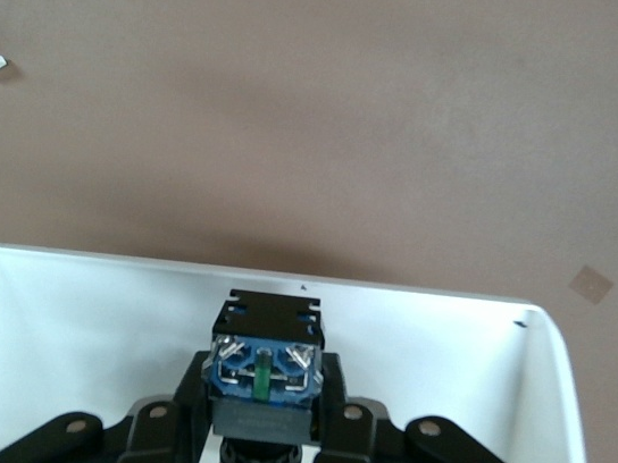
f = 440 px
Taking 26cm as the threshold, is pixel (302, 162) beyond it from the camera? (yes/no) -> Yes
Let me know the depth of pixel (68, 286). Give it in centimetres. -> 20.1cm
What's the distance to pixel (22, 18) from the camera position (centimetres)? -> 39.8cm
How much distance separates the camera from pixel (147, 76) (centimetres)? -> 39.5cm
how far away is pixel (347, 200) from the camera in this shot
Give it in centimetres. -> 39.4cm
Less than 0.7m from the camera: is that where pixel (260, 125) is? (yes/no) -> Yes
